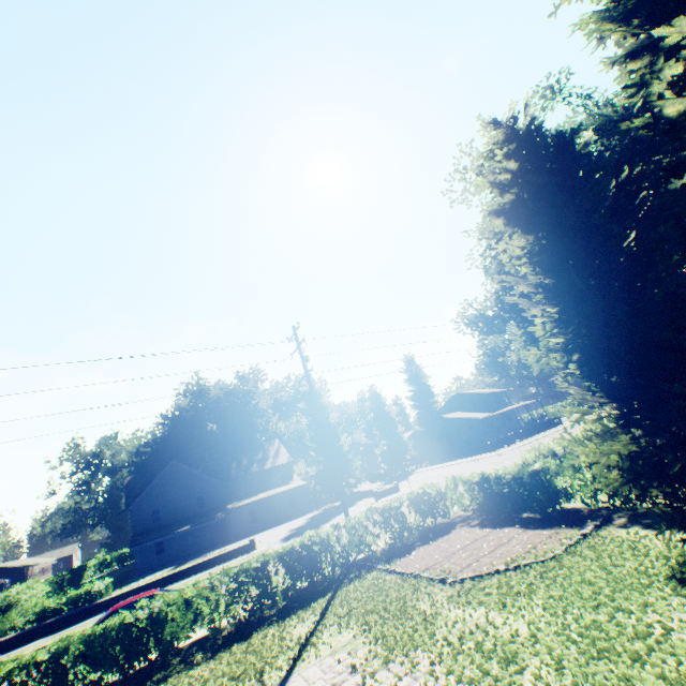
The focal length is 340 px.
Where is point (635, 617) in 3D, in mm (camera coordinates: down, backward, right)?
(4787, -5973, 5086)

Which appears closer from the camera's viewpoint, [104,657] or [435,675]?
[435,675]

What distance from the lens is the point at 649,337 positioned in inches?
299

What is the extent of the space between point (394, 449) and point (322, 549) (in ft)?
151

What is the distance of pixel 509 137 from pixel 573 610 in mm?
11804

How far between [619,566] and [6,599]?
3271 cm

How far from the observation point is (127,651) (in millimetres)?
10367

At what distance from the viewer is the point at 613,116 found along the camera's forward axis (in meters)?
22.1

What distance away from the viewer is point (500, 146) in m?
10.5

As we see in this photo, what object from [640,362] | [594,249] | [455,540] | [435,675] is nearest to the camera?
[435,675]

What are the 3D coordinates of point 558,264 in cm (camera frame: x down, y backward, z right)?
(-200, -870, 548)

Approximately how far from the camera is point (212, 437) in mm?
55094

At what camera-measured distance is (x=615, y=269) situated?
807 centimetres

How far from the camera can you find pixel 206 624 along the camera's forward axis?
12.1 metres

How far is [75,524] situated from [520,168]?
100m

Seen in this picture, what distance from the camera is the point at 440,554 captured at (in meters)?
12.5

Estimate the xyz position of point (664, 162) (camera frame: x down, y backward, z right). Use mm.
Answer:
(-3766, -7152, 6694)

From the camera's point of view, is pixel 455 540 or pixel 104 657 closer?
pixel 104 657

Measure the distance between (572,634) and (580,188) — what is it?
9435 mm

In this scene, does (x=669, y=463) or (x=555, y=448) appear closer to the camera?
(x=669, y=463)

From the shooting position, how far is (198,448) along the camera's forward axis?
60.9m

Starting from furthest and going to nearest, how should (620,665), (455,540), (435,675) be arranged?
1. (455,540)
2. (435,675)
3. (620,665)

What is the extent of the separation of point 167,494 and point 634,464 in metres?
47.9
